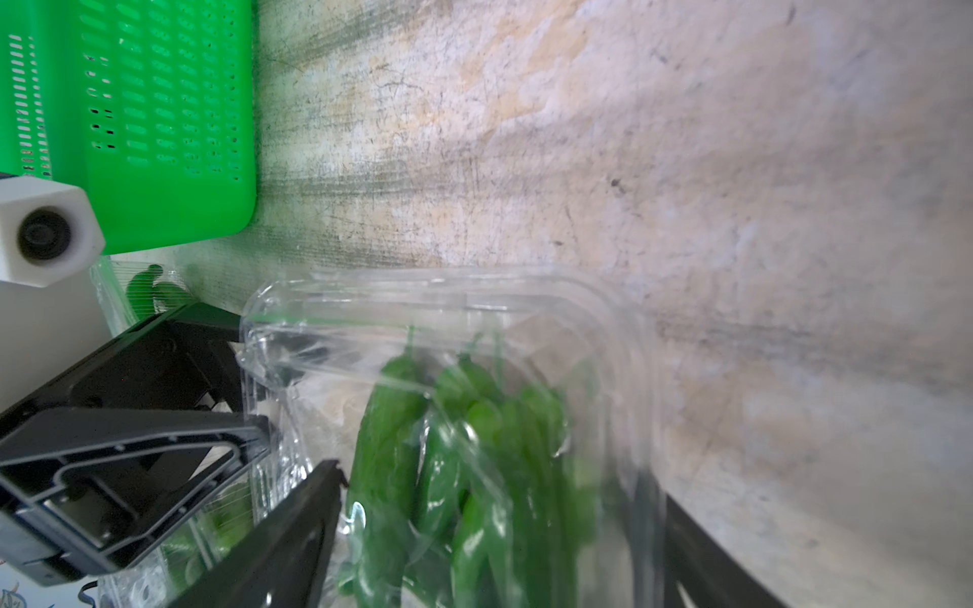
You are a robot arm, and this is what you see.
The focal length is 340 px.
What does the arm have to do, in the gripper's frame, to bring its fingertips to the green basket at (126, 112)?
16.8 centimeters left, 8.6 centimeters up, 11.7 centimeters forward
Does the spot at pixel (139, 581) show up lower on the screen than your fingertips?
yes
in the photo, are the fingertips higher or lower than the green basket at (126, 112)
lower
